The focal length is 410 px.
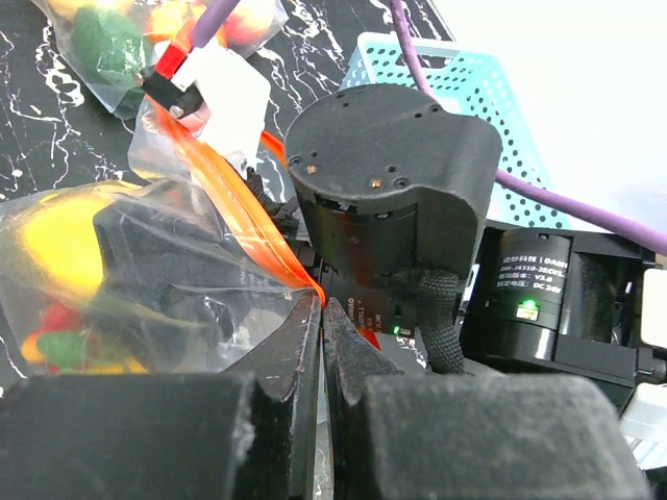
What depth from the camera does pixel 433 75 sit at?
1.679 ft

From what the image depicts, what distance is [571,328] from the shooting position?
15.1 centimetres

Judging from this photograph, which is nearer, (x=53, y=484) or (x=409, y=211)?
(x=53, y=484)

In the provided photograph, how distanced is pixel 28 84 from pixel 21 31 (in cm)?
5.9

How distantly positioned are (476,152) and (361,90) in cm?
4.8

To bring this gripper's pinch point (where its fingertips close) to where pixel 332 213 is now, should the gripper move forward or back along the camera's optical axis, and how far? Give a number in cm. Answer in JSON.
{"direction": "back", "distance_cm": 2.3}

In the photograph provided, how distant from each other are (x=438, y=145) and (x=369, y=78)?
0.32 meters

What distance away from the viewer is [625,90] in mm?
521

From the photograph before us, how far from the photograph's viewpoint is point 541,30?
0.58m

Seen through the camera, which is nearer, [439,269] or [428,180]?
[428,180]

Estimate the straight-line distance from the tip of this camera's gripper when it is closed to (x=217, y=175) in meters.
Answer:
0.07

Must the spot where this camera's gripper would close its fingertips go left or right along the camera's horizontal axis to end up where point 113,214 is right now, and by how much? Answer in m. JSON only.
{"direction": "left", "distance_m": 0.089}

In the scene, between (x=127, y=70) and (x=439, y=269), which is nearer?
(x=439, y=269)

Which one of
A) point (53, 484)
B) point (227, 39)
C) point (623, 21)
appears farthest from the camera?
point (623, 21)

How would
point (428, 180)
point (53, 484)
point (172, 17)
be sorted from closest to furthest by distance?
1. point (53, 484)
2. point (428, 180)
3. point (172, 17)

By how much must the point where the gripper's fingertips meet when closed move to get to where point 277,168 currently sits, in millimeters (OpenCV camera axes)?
(-49, -108, 279)

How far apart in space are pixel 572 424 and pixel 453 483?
11 millimetres

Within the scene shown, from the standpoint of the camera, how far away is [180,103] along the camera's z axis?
16.9 centimetres

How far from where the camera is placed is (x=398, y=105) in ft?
0.44

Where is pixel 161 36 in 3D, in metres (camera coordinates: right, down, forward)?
(-0.148, -0.194, 0.363)

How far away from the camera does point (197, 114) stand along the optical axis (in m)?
0.17

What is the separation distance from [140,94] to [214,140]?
0.24 metres

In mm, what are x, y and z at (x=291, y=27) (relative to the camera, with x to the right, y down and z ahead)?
(-43, -281, 506)

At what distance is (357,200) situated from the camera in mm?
118

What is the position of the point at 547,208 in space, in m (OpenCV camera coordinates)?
(0.258, -0.051, 0.472)

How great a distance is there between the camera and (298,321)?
0.370ft

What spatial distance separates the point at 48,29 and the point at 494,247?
0.45 meters
